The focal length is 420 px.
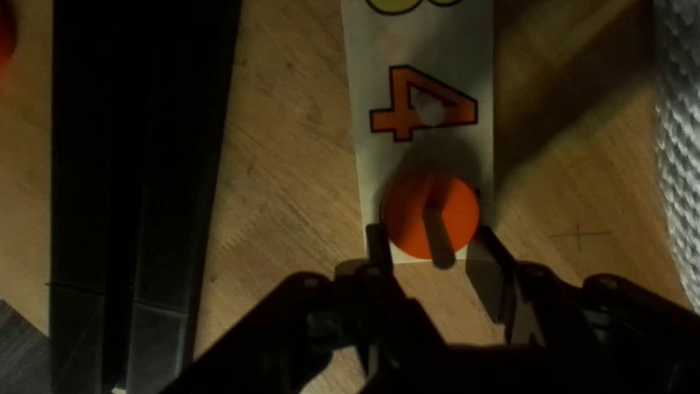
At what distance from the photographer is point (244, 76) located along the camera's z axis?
172 millimetres

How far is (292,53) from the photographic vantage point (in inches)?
6.60

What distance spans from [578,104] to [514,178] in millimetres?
37

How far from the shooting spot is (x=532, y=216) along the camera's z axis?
179mm

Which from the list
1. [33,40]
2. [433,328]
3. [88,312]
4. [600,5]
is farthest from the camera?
[88,312]

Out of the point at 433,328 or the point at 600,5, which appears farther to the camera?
the point at 600,5

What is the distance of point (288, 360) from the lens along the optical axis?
10.2 cm

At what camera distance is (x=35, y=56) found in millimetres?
176

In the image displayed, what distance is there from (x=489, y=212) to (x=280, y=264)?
9.7 centimetres

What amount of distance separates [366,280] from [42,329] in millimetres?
194

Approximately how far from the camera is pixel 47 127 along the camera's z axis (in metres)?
0.185

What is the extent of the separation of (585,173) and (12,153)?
25.0 centimetres

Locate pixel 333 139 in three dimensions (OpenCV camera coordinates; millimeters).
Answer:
(-7, -24, 176)

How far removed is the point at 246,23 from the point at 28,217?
0.140 meters

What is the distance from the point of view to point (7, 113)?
18.5 cm

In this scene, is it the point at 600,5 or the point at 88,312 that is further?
the point at 88,312

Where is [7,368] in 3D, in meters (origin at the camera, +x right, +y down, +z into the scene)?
(-1.095, 0.550, 1.351)

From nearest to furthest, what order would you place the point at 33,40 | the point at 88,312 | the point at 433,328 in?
the point at 433,328 < the point at 33,40 < the point at 88,312

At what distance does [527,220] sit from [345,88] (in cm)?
9.5

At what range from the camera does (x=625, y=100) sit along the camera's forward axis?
6.39 inches

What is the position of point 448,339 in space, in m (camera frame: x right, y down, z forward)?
(0.047, 0.069, 0.202)

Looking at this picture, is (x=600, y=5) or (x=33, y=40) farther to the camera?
(x=33, y=40)

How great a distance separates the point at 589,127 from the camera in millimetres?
167
